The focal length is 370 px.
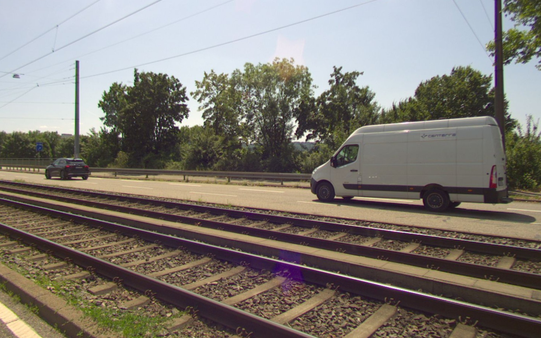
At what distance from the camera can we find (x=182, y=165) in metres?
32.5

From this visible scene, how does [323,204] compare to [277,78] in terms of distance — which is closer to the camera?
[323,204]

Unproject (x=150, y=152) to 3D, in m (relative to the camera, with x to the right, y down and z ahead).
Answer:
(-12.15, -1.59, 36.99)

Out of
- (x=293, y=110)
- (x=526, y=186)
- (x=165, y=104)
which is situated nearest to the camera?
(x=526, y=186)

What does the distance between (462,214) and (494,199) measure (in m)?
0.90

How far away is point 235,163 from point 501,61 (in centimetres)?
1782

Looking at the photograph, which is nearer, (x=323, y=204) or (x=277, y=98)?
(x=323, y=204)

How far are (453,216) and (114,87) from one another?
41990 millimetres

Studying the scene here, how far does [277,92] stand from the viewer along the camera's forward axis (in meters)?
35.6

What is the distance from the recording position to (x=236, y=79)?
101 ft

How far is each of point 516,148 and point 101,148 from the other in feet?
132

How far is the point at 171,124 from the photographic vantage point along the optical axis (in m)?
37.5

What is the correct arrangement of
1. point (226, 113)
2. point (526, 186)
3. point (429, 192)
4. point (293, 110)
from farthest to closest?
point (226, 113) → point (293, 110) → point (429, 192) → point (526, 186)

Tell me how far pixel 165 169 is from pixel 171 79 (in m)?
10.3

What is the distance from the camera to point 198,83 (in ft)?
122

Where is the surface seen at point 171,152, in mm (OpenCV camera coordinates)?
(-9851, -1576, 36211)

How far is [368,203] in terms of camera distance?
41.6 feet

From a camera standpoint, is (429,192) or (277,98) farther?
(277,98)

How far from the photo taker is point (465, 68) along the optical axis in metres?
40.2

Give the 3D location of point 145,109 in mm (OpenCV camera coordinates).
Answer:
(-12115, -5569, 35217)

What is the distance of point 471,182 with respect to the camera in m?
10.9

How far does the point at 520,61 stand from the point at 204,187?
18.9 metres

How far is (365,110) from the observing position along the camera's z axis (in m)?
30.3
